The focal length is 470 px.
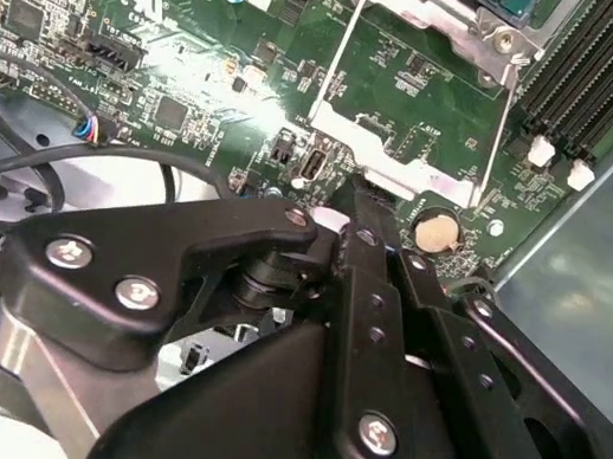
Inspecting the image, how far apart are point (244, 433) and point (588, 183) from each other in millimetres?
186

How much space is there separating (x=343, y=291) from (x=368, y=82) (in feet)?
0.365

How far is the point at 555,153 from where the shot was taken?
17.5 centimetres

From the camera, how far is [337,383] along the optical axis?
0.068m

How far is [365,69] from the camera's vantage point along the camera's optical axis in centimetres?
17.6

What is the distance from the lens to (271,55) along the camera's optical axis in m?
0.175

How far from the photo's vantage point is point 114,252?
0.245 feet

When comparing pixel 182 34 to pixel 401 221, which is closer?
pixel 182 34

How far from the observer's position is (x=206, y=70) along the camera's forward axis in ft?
0.591

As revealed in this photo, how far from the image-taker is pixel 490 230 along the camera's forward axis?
208mm

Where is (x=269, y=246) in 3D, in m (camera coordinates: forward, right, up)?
(0.105, -0.008, -0.004)

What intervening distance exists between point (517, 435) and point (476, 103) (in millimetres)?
138

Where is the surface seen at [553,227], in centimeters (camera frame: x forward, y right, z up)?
(20.0, 10.8, 0.1)

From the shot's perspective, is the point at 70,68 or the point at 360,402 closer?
the point at 360,402

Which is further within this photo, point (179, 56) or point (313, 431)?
point (179, 56)

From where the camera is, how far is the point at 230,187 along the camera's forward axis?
20.6 cm

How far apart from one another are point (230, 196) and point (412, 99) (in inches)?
3.16
